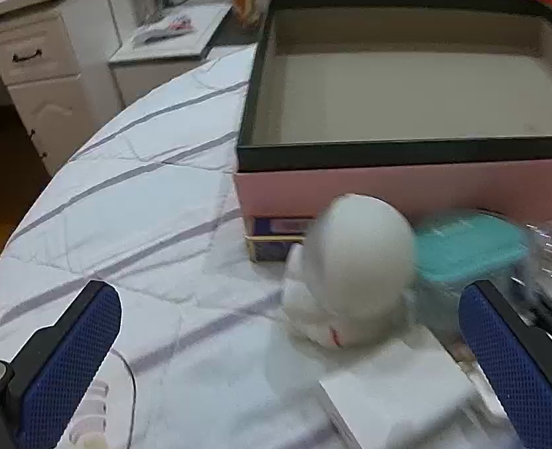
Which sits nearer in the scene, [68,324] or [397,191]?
[68,324]

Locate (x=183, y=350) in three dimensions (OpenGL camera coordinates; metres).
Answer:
(-0.041, -0.058, -0.176)

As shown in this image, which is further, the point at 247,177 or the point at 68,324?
the point at 247,177

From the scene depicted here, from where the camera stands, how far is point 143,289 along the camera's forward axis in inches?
7.85

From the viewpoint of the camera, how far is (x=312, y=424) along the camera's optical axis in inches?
5.88

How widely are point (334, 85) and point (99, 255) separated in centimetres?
21.4

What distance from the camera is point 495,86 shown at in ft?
0.96

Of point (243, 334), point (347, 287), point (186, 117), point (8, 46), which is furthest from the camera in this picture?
point (8, 46)

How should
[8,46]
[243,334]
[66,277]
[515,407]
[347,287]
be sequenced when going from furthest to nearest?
[8,46]
[66,277]
[243,334]
[347,287]
[515,407]

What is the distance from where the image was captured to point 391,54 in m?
0.34

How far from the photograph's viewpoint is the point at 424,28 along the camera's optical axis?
33.7cm

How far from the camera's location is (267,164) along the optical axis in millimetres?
183

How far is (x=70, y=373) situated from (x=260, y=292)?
120mm

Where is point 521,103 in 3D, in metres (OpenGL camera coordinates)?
(0.197, 0.090, -0.273)

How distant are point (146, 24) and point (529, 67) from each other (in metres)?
1.21

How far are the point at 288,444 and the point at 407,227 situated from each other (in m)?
0.10

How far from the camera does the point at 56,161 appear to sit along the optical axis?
46.80 inches

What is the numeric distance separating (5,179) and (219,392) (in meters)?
1.71

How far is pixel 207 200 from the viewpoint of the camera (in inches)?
9.40

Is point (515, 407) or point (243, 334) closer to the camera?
point (515, 407)

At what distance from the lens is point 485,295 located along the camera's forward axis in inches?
3.72

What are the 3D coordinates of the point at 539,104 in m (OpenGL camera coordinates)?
(0.214, 0.090, -0.270)

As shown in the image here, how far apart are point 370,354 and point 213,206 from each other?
0.13 metres
